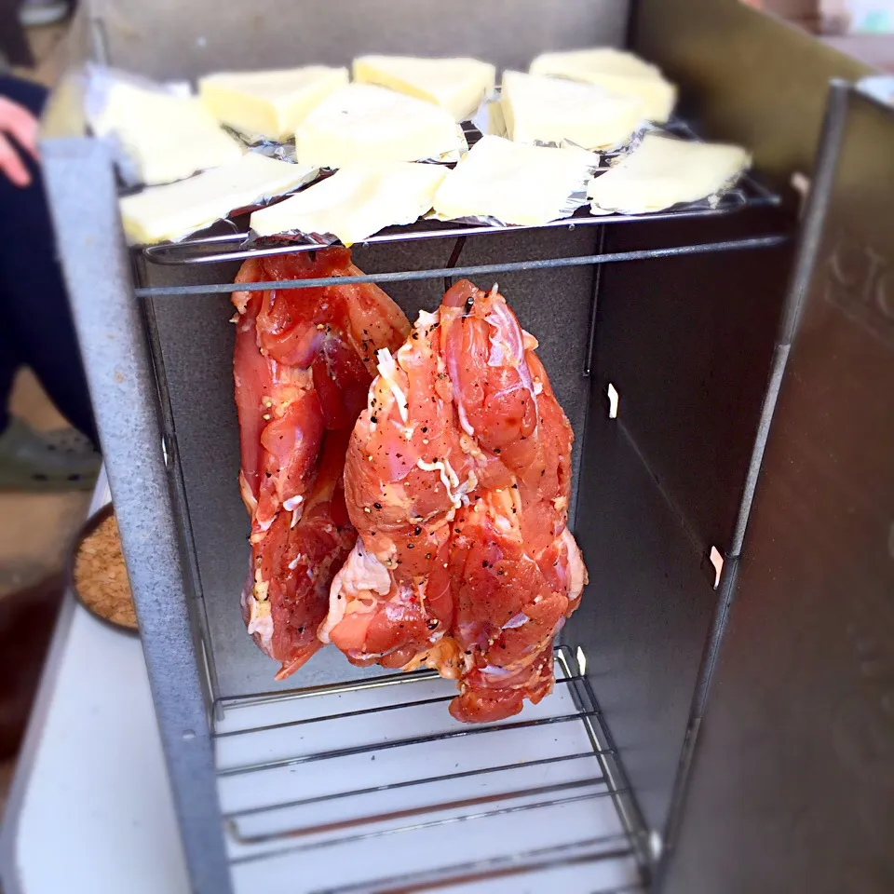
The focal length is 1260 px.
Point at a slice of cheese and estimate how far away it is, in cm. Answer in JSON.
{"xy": [207, 196], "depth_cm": 53.0}
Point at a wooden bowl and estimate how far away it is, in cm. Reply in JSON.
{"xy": [100, 572], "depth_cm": 84.4}
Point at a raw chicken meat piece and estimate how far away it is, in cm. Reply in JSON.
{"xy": [461, 511], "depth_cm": 65.6}
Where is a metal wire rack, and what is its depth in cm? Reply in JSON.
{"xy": [459, 232], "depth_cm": 54.0}
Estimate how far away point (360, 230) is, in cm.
52.6
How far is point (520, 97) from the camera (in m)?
0.581
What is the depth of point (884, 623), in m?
0.522
